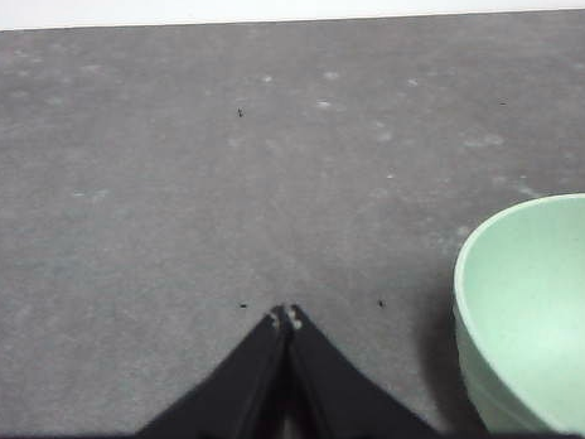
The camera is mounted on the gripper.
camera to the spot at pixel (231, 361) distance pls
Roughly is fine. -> 10 cm.
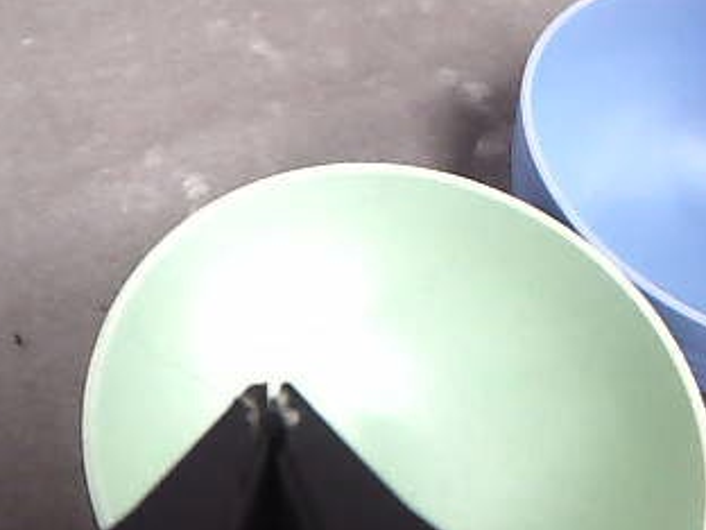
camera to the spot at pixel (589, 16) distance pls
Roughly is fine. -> 35 cm.
